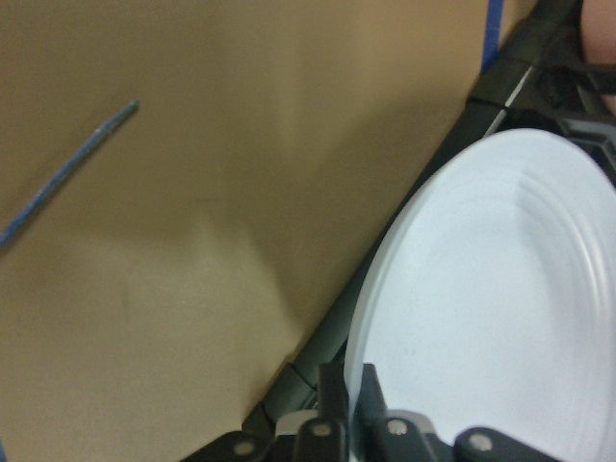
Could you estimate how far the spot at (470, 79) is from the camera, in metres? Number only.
0.215

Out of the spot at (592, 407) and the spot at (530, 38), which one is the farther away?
spot at (592, 407)

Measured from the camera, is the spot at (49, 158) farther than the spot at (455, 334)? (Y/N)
N

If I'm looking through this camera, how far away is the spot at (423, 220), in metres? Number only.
0.186

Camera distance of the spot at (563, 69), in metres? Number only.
0.198

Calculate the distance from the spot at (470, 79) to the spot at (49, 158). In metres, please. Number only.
0.183

